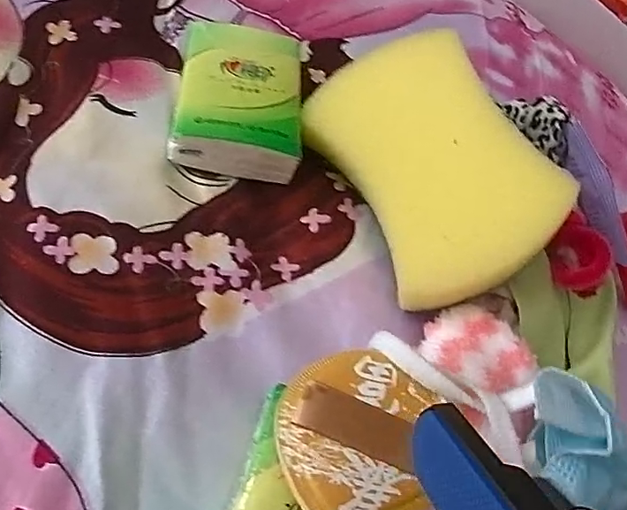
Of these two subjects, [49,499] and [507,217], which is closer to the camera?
[49,499]

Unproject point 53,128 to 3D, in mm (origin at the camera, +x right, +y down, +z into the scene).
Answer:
(-97, -49, 186)

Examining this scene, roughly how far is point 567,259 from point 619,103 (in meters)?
0.264

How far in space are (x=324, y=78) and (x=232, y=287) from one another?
0.392 ft

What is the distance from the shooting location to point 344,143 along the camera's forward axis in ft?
0.651

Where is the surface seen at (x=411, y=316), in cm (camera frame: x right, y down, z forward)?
(3.9, 2.3, 20.8)

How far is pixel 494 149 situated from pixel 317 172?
0.075m

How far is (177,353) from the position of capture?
0.552 feet

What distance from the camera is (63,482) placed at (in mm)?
139

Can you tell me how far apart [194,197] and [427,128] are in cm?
9.0

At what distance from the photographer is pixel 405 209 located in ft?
0.611

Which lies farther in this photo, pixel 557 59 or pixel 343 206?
pixel 557 59

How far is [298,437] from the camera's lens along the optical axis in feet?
0.446

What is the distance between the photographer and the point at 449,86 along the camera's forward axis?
19.6 centimetres

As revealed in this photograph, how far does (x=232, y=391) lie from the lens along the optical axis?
0.170 m

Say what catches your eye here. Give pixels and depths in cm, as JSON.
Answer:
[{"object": "round gold packet", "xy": [360, 466], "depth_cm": 13.4}, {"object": "green tissue pack", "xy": [240, 100], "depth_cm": 19.6}]

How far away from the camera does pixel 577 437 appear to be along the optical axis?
0.457ft
